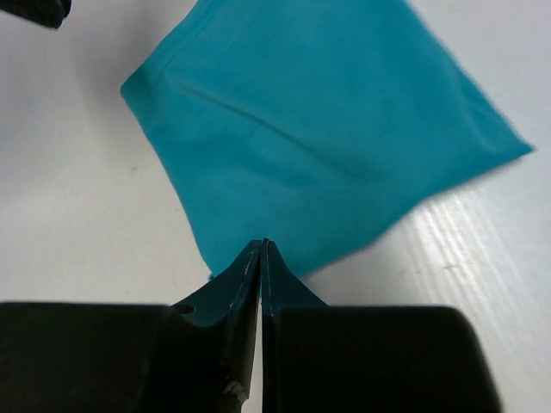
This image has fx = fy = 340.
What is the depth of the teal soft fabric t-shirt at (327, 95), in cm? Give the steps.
Physical span ~ 19.7 cm
Edge pixels: (173, 185), (432, 36)
Span in the image = sqrt((432 - 173)**2 + (185 - 36)**2) = 299 px
Depth = focal length * physical span / span in the image = 340 * 19.7 / 299 = 22.4 cm
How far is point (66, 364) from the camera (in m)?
0.030
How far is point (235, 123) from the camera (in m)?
0.225
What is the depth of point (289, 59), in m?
0.211
